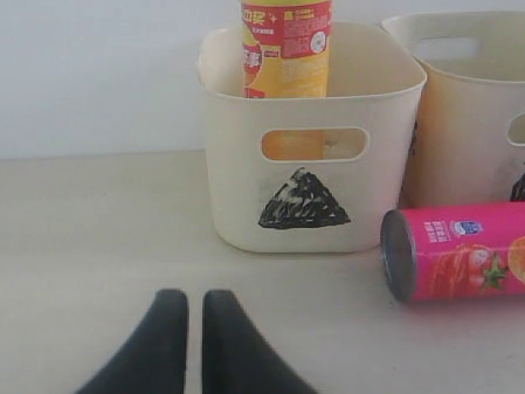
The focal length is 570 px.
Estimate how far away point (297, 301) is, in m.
0.437
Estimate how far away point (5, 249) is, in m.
0.518
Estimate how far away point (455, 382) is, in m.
0.362
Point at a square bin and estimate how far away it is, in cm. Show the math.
Pixel: (326, 202)
Endpoints: (206, 144), (411, 133)
Apparent size = sqrt((411 - 206)^2 + (144 - 133)^2) = 205 px
True size ≈ 15.9 cm
Depth = focal length * true size / apparent size = 570 * 15.9 / 205 = 44.2 cm
